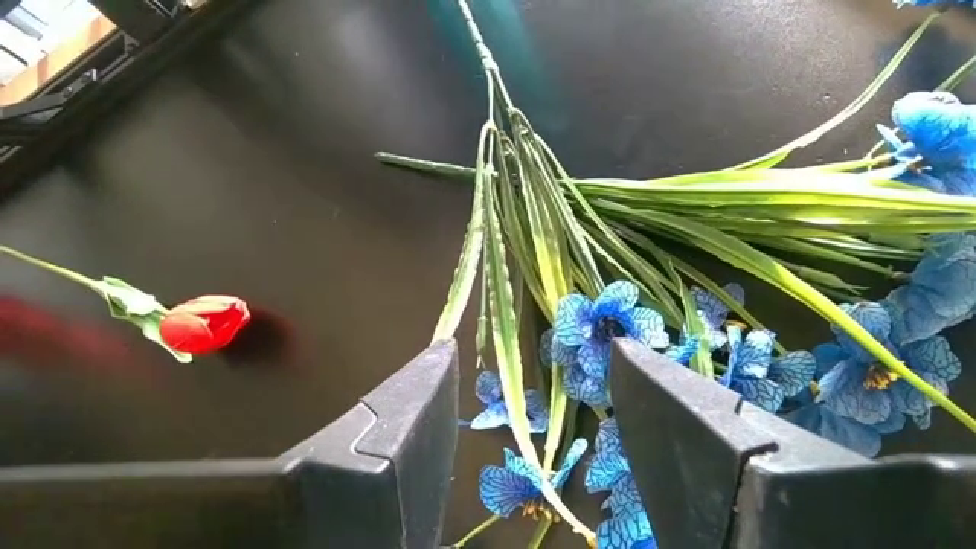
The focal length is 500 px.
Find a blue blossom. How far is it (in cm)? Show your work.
Location: (767, 378)
Edge pixels: (729, 351), (803, 389)
Size in the image = √((803 − 729)² + (389 − 351)²) = 83 px
Physical size ≈ 2.6 cm
Distance from the camera = focal length × physical size / size in the image = 500 × 2.6 / 83 = 15.7 cm
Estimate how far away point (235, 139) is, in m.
0.34
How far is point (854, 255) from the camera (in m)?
0.17
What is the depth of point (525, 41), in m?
0.28
